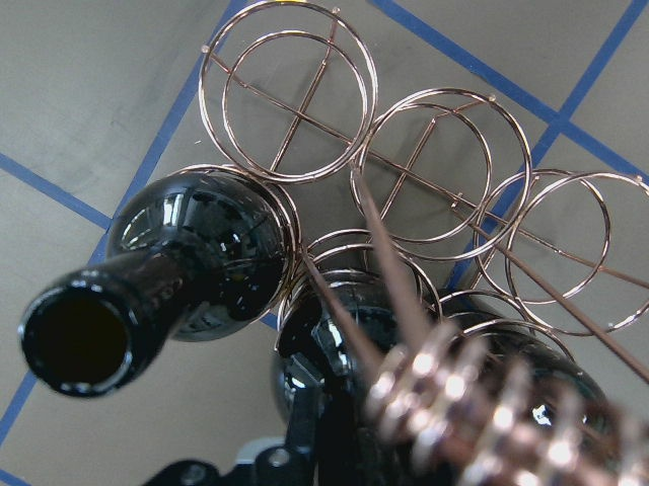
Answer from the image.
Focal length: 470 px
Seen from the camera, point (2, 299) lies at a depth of 36.3 cm.
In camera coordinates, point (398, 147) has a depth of 34.0 cm.
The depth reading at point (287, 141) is 33.8 cm.
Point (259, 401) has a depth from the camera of 37.7 cm.
